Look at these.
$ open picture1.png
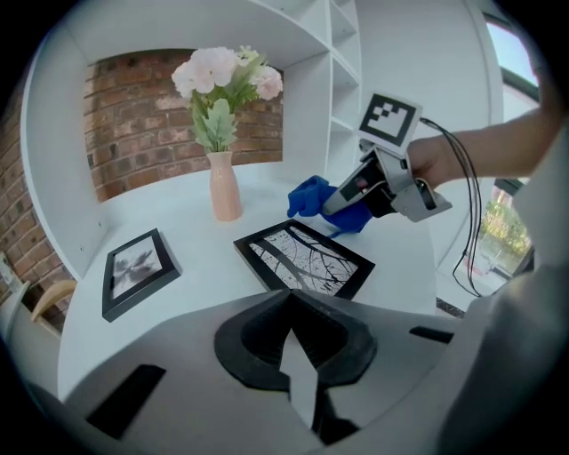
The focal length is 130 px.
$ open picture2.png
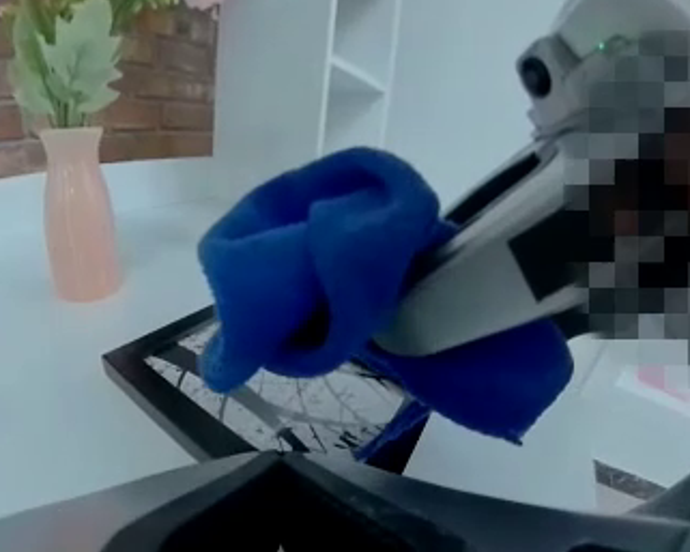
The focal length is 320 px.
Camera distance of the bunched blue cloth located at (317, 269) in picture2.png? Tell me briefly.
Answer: About 0.076 meters from the camera.
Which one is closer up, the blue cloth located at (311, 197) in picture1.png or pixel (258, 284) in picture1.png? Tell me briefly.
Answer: Pixel (258, 284) in picture1.png sits closer.
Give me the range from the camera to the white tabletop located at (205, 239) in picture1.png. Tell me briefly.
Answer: That's 0.202 meters.
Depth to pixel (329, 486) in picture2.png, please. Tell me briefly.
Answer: Pixel (329, 486) in picture2.png sits about 0.079 meters away.
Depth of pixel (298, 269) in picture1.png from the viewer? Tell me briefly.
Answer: Pixel (298, 269) in picture1.png sits about 0.147 meters away.
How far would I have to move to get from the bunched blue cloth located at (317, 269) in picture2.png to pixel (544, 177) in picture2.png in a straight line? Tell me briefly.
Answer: It's about 0.066 meters.
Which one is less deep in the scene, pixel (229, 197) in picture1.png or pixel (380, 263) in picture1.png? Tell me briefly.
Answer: It looks like pixel (380, 263) in picture1.png is nearer.
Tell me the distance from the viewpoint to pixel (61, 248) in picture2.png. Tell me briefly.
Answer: Pixel (61, 248) in picture2.png sits about 0.174 meters away.
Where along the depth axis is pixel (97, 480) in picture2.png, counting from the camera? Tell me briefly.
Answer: It's 0.090 meters away.
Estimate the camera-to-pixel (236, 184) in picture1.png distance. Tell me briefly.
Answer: 0.245 meters, roughly.
